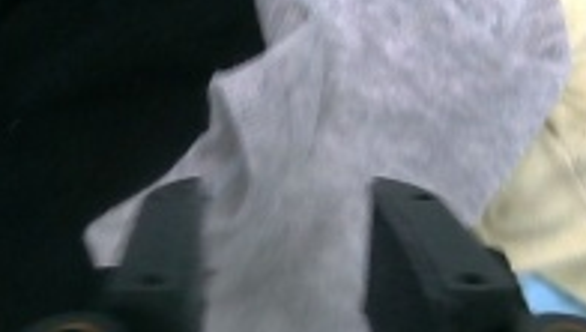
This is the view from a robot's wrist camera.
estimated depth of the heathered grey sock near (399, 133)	14.6 cm
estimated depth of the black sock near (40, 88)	14.1 cm
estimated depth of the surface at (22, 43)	14.0 cm
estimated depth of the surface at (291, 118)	13.3 cm
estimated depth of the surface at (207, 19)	14.9 cm
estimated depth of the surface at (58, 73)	14.2 cm
